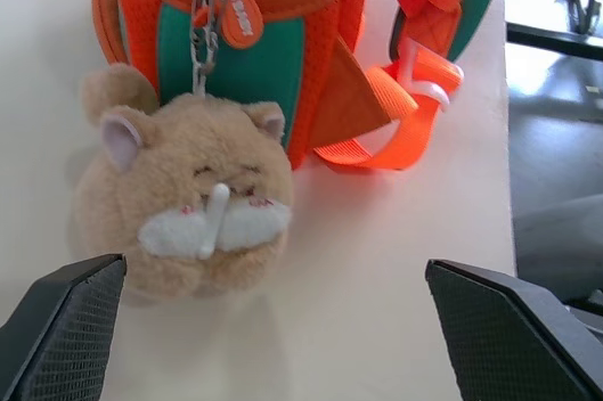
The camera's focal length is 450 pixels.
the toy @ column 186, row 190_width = 3 inches
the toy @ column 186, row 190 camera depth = 6 inches
